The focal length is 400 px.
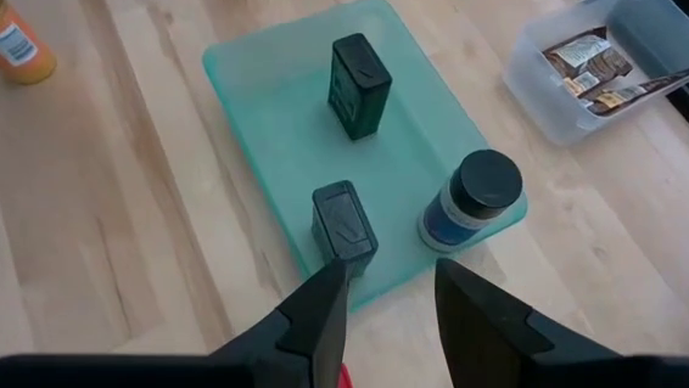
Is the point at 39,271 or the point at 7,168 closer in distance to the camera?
the point at 39,271

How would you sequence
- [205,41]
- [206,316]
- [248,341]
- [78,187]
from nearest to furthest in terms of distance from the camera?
1. [248,341]
2. [206,316]
3. [78,187]
4. [205,41]

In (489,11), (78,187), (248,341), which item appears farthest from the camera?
(489,11)

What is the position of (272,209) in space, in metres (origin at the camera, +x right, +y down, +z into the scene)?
(-0.066, 0.015, 0.361)

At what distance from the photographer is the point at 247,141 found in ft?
1.27

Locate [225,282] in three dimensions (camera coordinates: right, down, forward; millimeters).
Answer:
(-100, 75, 333)

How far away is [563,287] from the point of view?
0.35 metres

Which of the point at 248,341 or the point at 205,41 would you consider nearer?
the point at 248,341

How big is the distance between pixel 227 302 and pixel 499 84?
0.36 meters

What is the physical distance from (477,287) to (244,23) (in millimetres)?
438

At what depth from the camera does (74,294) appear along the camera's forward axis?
319mm

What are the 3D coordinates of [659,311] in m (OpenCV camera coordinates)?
(0.291, 0.109, 0.351)

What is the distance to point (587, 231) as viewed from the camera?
378 mm

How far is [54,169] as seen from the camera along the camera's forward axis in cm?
35.9

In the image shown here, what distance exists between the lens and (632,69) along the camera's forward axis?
0.43 meters

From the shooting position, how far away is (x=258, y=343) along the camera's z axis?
0.198 feet

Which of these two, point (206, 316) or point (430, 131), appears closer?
point (206, 316)

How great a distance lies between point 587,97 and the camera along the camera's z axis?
15.79 inches

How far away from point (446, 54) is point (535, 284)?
266mm

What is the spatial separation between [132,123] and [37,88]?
0.333ft

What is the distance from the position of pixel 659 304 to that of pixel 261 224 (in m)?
0.38

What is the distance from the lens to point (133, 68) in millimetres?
408

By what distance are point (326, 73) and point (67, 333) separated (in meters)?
0.33
